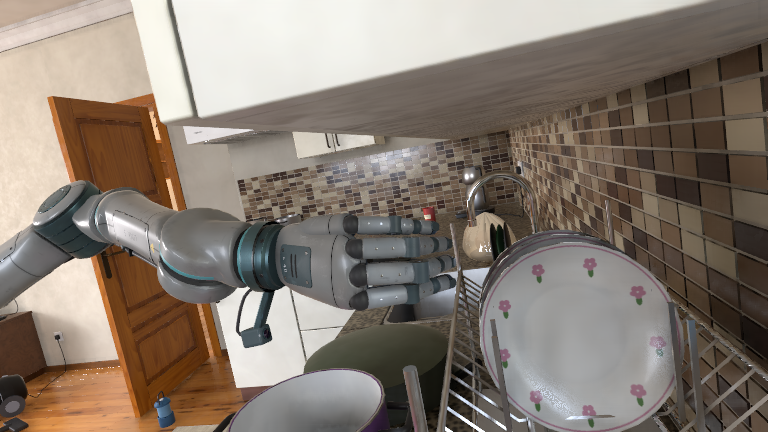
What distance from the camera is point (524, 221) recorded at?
84.43 inches

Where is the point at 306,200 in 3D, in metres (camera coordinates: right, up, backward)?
(-0.535, 0.107, -3.077)

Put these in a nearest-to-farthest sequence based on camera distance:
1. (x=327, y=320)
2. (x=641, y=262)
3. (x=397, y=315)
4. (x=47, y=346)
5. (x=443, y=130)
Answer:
1. (x=641, y=262)
2. (x=443, y=130)
3. (x=397, y=315)
4. (x=327, y=320)
5. (x=47, y=346)

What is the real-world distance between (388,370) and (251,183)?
2612 millimetres

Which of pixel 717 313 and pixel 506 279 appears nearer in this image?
pixel 506 279

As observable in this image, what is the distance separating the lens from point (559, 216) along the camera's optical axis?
1303mm

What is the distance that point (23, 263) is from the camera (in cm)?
61.1

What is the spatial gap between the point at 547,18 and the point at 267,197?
122.17 inches

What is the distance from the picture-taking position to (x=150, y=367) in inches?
117.01

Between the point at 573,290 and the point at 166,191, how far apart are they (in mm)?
3538

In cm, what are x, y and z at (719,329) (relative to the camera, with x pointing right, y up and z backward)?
(32.8, -11.1, -43.7)

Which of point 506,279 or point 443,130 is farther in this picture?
point 443,130

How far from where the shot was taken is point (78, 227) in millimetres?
591

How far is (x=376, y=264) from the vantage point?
0.344 meters

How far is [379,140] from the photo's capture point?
2.748m

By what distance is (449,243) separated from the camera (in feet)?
1.235

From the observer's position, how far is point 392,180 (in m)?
2.934

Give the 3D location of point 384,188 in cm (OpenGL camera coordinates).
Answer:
(0.3, 18.2, -295.3)

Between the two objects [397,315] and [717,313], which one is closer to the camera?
[717,313]

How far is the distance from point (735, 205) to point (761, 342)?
0.114 metres

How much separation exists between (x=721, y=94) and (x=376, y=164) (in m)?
2.599

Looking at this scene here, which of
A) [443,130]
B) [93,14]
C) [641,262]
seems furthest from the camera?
[93,14]

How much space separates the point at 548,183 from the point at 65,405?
3.691m
